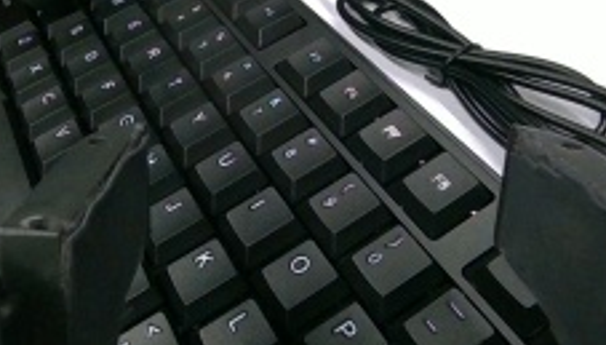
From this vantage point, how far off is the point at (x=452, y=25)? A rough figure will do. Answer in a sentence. The z-distance from the camera to the point at (x=452, y=25) is 0.21 m.
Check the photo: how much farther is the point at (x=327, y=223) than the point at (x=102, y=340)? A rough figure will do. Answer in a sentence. In this image, the point at (x=327, y=223) is behind the point at (x=102, y=340) by roughly 0.07 m.
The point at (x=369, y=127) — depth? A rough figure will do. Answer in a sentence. The camera's distance to the point at (x=369, y=127) comes out to 0.16 m.
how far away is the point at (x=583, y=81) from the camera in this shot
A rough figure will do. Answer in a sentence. The photo places the point at (x=583, y=81) at a depth of 0.17 m.
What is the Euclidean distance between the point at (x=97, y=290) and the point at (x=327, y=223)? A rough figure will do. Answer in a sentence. The 3D distance between the point at (x=97, y=290) and the point at (x=327, y=223) comes to 0.08 m.
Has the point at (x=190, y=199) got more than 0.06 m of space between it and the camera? Yes.
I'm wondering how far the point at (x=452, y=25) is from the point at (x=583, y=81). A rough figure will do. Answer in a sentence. The Euclidean distance from the point at (x=583, y=81) to the point at (x=452, y=25) measures 0.05 m.
